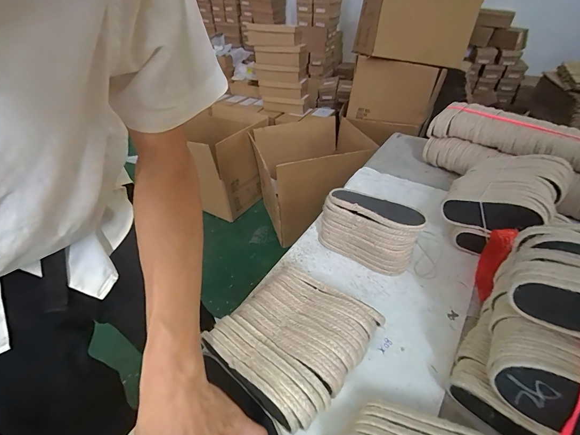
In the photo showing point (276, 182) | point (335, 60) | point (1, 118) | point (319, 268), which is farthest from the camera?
point (335, 60)

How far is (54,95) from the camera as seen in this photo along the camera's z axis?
0.213 metres

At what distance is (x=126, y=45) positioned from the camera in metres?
0.241

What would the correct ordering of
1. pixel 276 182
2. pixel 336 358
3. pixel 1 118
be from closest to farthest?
pixel 1 118 → pixel 336 358 → pixel 276 182

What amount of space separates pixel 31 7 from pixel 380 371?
1.594 feet

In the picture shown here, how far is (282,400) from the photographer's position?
323 millimetres

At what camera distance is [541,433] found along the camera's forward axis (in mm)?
286

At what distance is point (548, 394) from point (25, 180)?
0.478 metres

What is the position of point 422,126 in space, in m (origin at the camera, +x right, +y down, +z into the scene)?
(0.655, -0.447, 1.443)

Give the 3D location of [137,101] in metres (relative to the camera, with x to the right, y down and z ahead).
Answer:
(-0.136, -0.105, 0.272)

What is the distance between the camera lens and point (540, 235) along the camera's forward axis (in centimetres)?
30.4

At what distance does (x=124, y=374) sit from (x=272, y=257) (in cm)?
85.3

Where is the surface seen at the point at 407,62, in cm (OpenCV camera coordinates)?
(51.8, -68.0, 127.7)

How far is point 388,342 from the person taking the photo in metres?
0.432

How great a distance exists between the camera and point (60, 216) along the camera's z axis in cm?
29.8

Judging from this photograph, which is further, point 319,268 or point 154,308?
point 319,268

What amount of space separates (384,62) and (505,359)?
1.410 meters

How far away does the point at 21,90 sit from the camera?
0.203 metres

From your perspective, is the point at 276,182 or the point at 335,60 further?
the point at 335,60

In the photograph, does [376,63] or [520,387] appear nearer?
[520,387]

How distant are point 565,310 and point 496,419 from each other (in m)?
0.142

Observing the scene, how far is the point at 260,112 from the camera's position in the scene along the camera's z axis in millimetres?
1691

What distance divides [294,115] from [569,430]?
1646mm
